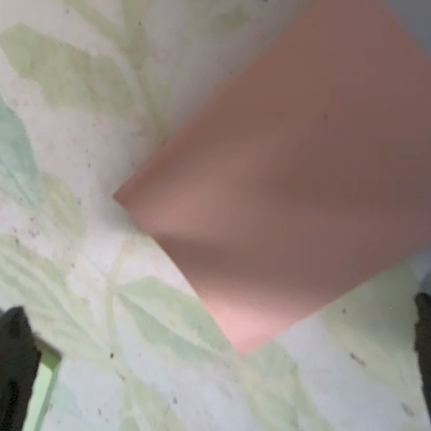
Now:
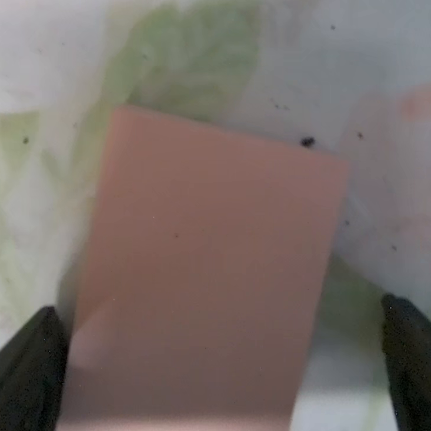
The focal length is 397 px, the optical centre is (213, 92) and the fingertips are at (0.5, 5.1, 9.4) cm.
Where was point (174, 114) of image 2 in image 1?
out of view
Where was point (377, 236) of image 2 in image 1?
out of view
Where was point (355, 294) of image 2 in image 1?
out of view
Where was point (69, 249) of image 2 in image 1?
[201, 67]
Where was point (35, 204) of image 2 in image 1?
[171, 21]
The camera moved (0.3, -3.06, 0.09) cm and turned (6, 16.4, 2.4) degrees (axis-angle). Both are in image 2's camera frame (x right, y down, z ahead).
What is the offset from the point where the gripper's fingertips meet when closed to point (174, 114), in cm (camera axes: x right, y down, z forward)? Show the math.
Match in image 1: out of view, so can't triangulate
Estimated depth ≈ 9.3 cm
Right of the camera = (x - centre x) · depth / focal length = (174 - 213) · 9.3 / 397 = -0.9 cm
Down from the camera = (y - centre y) · depth / focal length = (114 - 92) · 9.3 / 397 = 0.5 cm
Offset = (right, down, depth) - fingertips = (-0.9, 0.5, 9.3) - (0.5, 5.1, 9.4) = (-1.4, -4.6, -0.1) cm
Between the fingers? no
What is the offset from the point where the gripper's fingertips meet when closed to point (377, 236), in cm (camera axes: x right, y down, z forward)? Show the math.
Match in image 1: out of view, so can't triangulate
Estimated depth ≈ 9.5 cm
Right of the camera ≈ 3.9 cm
Down from the camera ≈ 3.2 cm
Offset = (right, down, depth) - fingertips = (3.9, 3.2, 9.5) - (0.5, 5.1, 9.4) = (3.4, -1.9, 0.1) cm
Between the fingers? maybe
